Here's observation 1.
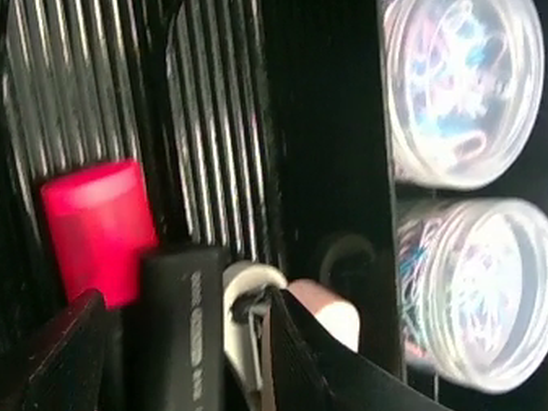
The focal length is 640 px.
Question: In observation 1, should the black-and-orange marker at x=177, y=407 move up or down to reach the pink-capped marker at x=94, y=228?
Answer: Up.

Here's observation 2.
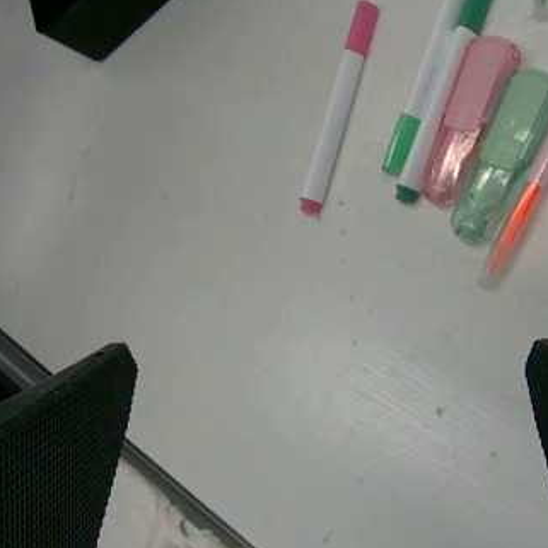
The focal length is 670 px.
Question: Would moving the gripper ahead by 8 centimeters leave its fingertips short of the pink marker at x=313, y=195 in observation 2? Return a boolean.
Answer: True

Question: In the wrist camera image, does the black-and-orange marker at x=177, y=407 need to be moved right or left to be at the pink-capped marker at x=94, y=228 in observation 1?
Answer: Left.

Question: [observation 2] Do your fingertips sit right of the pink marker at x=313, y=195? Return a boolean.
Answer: True

